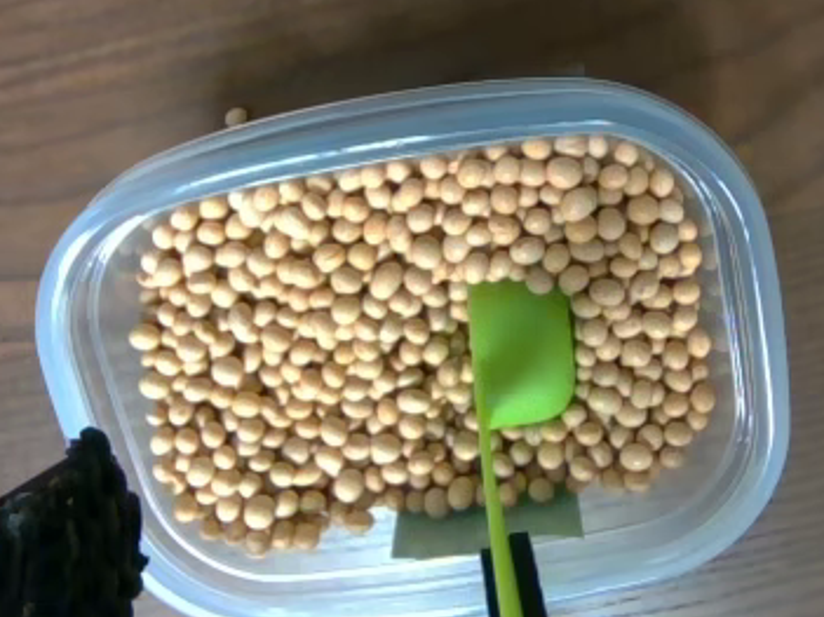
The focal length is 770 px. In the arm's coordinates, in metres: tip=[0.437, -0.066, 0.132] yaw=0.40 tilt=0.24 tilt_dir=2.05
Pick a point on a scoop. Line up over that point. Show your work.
Scoop: pixel (519, 320)
Spot straight below the gripper: (492, 298)
Error right in the image ≈ 0.007 m
Error up in the image ≈ -0.005 m
Image right, in the arm's axes = (cos(yaw), sin(yaw)) = (cos(0.40), sin(0.40)) = (0.921, 0.389)
Image up, in the arm's axes = (-sin(yaw), cos(yaw)) = (-0.389, 0.921)
Move = error right × image right + error up × image up = 0.007 × (0.921, 0.389) + (-0.005) × (-0.389, 0.921) = (0.008, -0.002) m
New position = tip + move = (0.437, -0.066) + (0.008, -0.002) = (0.445, -0.068) m
Length of the move = √(0.008² + (-0.002)²) = 0.008 m
Lined up already (within 0.02 m)? 0.008 < 0.02, so yes
